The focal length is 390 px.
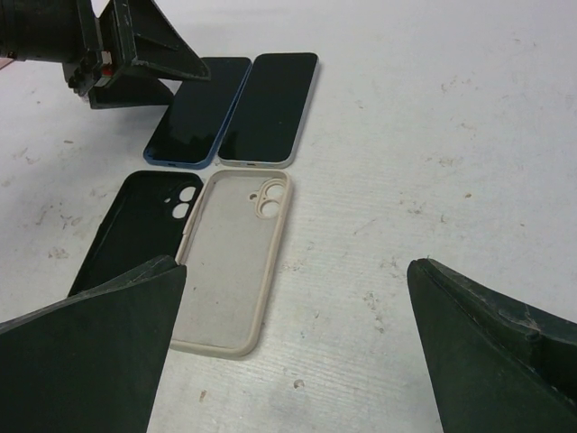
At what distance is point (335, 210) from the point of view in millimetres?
310

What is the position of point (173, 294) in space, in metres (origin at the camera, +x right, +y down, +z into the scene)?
(-0.041, 0.028, 0.142)

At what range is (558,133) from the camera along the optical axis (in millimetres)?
309

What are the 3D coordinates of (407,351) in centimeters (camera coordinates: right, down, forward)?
(7.5, 8.5, 24.4)

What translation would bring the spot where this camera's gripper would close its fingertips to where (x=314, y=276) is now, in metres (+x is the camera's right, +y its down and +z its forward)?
(0.017, 0.025, 0.134)

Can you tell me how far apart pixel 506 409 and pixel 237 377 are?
0.668ft

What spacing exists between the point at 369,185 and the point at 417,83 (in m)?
0.128

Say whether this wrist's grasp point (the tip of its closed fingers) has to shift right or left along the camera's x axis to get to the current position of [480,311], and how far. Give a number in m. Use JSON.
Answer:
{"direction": "right", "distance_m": 0.043}

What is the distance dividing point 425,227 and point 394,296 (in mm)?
59

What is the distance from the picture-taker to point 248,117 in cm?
37.5

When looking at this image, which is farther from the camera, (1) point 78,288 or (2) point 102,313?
(1) point 78,288

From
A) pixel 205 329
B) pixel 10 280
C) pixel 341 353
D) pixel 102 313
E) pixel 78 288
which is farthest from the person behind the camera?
pixel 10 280

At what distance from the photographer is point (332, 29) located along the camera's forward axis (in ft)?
1.439

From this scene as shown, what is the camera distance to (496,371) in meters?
0.083

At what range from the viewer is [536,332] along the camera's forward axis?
7.4cm

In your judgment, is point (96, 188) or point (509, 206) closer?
point (509, 206)

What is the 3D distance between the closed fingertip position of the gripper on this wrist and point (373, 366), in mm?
131

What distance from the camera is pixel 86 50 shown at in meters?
0.297

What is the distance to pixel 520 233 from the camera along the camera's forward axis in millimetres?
270

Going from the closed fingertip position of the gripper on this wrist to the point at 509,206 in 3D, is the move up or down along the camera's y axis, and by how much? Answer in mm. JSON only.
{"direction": "up", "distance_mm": 26}

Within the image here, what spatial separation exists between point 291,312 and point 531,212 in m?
0.188

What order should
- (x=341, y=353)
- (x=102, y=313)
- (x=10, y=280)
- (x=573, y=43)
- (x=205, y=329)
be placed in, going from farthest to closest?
(x=573, y=43)
(x=10, y=280)
(x=205, y=329)
(x=341, y=353)
(x=102, y=313)

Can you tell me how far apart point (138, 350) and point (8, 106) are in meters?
0.497

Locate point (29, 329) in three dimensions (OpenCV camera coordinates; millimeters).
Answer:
(-51, 22, 77)

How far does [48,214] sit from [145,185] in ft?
0.323

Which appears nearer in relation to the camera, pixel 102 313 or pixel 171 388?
pixel 102 313

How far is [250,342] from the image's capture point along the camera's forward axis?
0.258 meters
